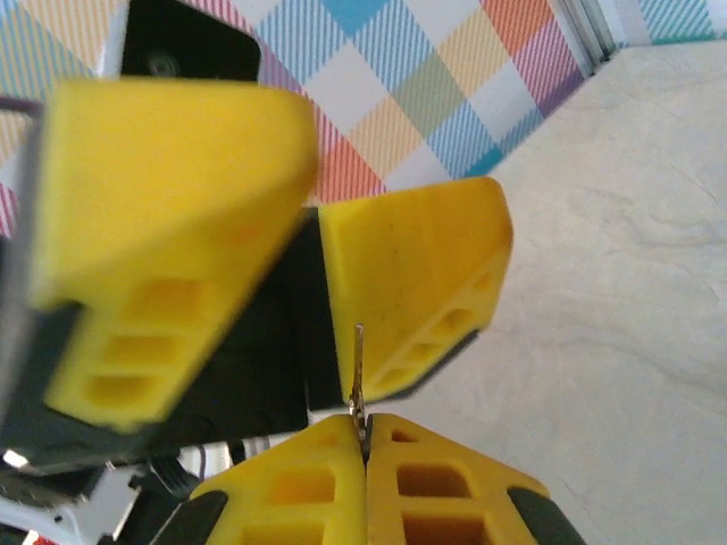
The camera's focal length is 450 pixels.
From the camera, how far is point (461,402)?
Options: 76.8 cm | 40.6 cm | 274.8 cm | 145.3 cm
40.6 cm

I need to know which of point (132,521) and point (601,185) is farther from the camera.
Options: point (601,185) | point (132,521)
point (601,185)

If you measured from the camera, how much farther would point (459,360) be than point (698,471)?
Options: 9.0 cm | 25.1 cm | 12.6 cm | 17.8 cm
17.8 cm

